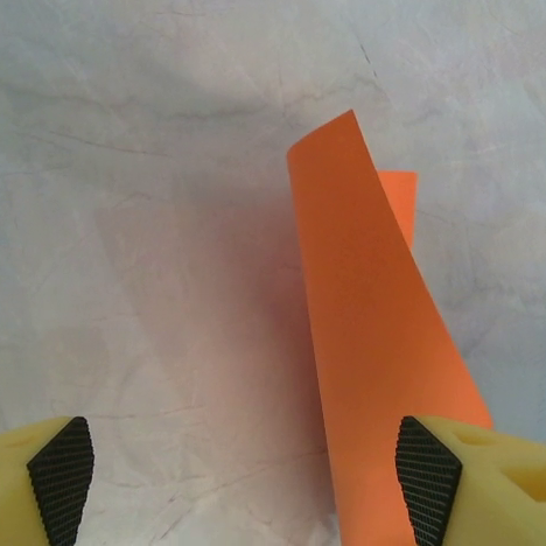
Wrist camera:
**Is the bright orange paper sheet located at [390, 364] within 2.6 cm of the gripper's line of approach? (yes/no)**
No.

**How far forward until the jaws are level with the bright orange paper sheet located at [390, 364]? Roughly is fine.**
5 cm.

